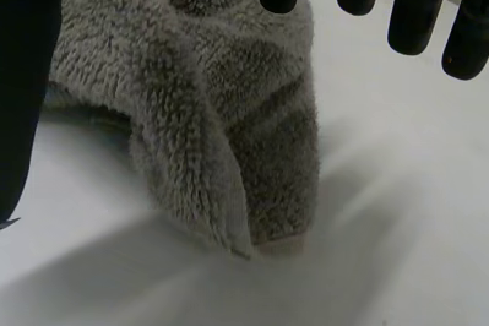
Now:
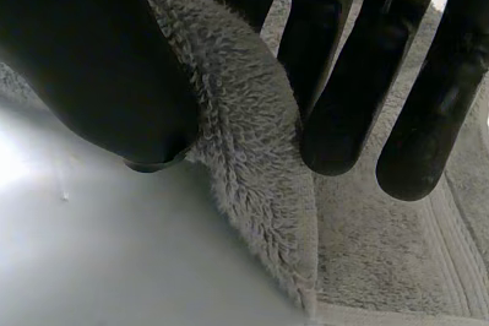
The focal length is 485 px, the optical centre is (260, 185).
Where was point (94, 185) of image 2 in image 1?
out of view
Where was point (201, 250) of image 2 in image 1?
out of view
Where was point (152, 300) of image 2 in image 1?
out of view
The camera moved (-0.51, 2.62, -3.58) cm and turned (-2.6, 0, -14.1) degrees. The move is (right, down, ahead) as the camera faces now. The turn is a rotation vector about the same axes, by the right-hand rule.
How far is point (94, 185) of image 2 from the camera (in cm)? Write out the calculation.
Match in image 1: out of view, so can't triangulate
Depth ≈ 16.1 cm
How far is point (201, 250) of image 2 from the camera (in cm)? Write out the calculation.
Match in image 1: out of view, so can't triangulate
Depth ≈ 16.5 cm
